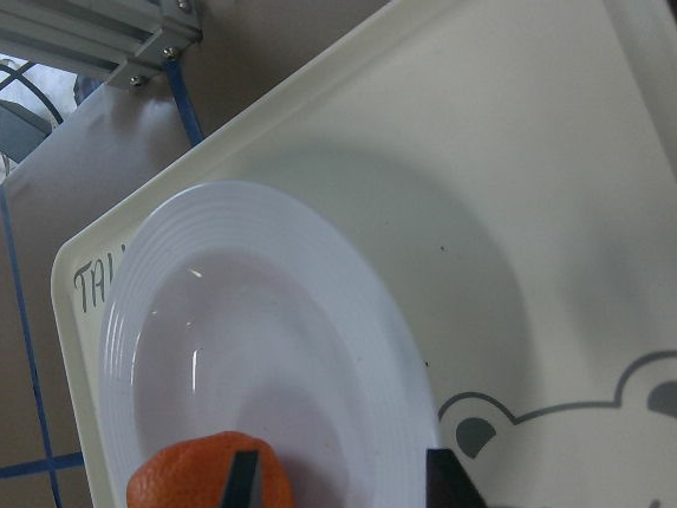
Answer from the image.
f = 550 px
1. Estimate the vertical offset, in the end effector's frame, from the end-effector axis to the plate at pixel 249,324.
Up 25 mm
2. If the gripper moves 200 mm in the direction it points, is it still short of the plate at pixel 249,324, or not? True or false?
False
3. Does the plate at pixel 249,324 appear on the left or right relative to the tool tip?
Left
